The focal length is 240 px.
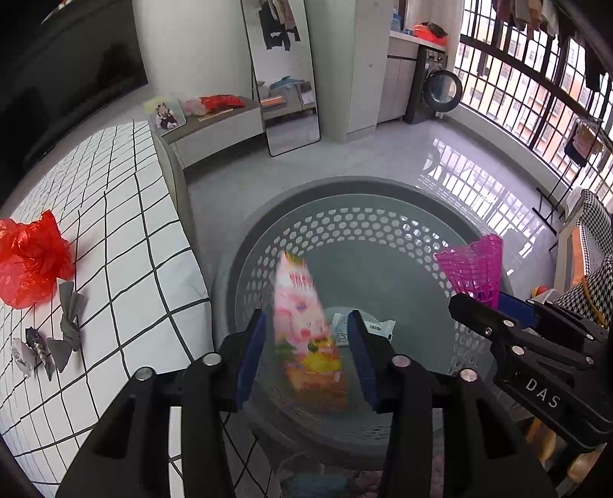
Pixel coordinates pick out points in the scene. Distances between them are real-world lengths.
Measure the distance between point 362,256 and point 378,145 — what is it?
1557 mm

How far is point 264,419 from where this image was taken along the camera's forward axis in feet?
0.360

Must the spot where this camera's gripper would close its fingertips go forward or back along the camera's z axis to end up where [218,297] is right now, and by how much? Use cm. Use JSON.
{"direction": "forward", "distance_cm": 2.2}

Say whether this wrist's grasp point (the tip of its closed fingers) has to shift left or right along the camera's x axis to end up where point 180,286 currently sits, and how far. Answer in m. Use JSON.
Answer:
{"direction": "left", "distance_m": 0.080}

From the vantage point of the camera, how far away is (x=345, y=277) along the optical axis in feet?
1.128

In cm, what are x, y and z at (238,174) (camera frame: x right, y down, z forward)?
(-41.8, -50.4, 133.6)

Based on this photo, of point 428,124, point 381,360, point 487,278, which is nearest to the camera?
point 381,360

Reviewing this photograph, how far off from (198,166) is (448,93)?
95.76 inches

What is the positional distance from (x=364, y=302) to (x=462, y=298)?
0.265 metres

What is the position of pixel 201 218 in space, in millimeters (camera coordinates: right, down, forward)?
(-556, -199, 1138)

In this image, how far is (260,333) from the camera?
105 mm

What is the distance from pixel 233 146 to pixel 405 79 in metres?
1.531

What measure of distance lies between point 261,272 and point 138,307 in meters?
0.125

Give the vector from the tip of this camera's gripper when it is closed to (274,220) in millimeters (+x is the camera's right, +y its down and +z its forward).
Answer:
(-30, -68, 85)

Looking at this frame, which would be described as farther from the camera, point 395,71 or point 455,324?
point 395,71

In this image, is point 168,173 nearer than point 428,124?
Yes

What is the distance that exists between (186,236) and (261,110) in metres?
1.318

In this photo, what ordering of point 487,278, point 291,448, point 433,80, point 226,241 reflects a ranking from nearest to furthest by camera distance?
1. point 291,448
2. point 487,278
3. point 226,241
4. point 433,80

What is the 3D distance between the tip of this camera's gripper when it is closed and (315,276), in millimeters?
193

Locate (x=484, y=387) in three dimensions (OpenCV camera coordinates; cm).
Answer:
(6.0, 4.5, 5.3)

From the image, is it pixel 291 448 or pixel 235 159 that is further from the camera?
pixel 235 159

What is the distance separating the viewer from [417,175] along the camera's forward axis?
1.372 metres

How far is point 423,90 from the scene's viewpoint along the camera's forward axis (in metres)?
1.537

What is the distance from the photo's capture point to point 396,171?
137.4 centimetres

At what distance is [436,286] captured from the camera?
260mm

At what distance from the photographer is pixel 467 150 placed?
5.513 feet

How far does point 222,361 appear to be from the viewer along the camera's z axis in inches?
2.90
